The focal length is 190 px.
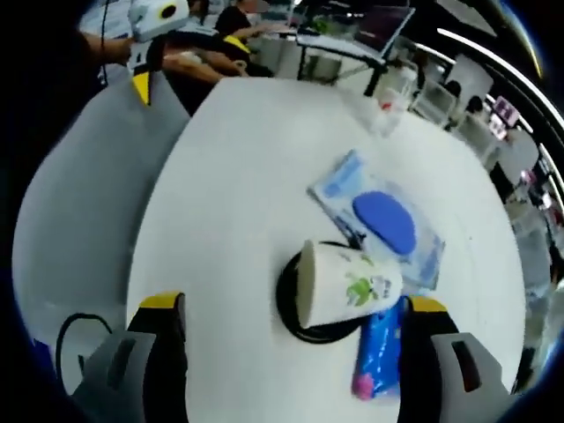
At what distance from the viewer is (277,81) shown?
44.2 cm

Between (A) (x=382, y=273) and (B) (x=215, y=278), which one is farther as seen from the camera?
(B) (x=215, y=278)

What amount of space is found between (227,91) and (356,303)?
1.650 ft

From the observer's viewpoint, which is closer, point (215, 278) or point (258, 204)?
point (215, 278)

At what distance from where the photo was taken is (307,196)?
24.6cm

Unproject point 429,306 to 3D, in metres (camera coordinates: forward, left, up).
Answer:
(0.071, -0.075, -0.049)

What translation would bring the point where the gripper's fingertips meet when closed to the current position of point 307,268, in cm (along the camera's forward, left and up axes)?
(1.3, -0.2, 1.4)

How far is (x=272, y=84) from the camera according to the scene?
1.402 ft

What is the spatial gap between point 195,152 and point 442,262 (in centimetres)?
44.7

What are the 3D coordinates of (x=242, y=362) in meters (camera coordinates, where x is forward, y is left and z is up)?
(0.138, 0.048, -0.147)

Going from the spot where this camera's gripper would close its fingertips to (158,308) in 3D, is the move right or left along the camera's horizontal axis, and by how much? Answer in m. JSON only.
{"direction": "left", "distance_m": 0.078}

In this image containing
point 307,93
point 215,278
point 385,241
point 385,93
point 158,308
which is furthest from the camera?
point 307,93

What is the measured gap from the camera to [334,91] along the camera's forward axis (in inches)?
18.22

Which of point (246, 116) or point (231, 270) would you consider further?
point (246, 116)

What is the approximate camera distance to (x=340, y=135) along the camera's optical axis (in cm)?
33.5

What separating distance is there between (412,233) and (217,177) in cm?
28.9

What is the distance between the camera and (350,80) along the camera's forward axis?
1410 millimetres

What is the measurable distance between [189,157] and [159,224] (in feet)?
0.39

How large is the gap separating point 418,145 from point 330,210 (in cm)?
38.1

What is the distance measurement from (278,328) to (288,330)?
1.0 centimetres

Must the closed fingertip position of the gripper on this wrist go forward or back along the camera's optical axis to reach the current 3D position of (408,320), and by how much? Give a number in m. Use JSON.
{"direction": "back", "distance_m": 0.058}

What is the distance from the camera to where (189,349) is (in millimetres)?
133

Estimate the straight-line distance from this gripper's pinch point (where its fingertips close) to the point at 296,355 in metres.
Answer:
0.09

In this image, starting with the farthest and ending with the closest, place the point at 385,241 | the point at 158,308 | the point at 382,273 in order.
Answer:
the point at 385,241 → the point at 382,273 → the point at 158,308

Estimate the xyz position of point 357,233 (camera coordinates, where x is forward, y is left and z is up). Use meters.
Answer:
(0.221, -0.082, -0.024)

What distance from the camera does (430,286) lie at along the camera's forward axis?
0.18m

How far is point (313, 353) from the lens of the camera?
0.501 ft
